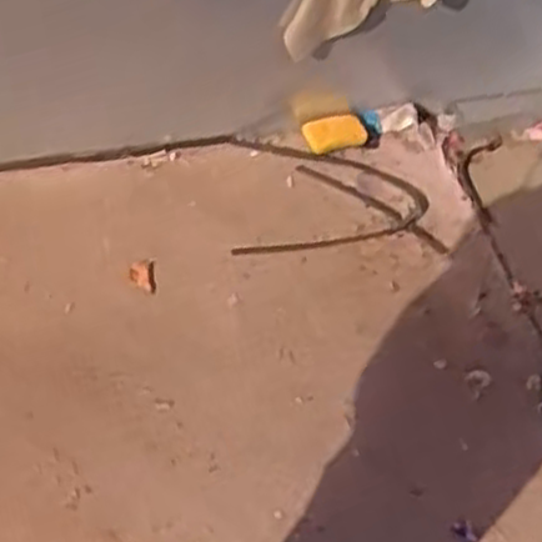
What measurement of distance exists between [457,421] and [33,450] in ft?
2.042

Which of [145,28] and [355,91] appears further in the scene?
[355,91]

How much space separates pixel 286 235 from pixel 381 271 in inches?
6.61

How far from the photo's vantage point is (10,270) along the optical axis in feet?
5.026

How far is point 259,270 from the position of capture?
5.158 feet

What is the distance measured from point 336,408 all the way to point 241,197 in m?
0.424

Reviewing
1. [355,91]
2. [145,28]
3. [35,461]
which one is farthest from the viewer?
[355,91]

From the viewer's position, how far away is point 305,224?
1.630m

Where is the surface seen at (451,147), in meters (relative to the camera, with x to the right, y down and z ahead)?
(0.320, -0.221, 1.749)

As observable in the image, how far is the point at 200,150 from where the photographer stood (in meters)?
1.728

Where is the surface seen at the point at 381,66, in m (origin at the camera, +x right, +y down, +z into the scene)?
(0.186, -0.348, 1.648)

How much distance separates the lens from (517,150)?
1.773 metres

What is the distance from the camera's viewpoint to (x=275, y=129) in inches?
67.60

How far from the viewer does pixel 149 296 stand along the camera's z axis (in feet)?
5.065

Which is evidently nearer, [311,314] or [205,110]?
[311,314]

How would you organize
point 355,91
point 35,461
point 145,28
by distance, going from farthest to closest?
point 355,91
point 145,28
point 35,461

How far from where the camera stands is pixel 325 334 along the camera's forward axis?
1.510m

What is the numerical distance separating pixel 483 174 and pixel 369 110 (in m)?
0.233

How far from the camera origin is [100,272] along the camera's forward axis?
60.81 inches

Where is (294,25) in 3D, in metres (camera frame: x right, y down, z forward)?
(0.036, -0.394, 1.535)

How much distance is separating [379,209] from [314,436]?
44.6 cm

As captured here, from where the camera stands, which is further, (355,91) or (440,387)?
(355,91)

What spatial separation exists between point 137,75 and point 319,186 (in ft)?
1.212
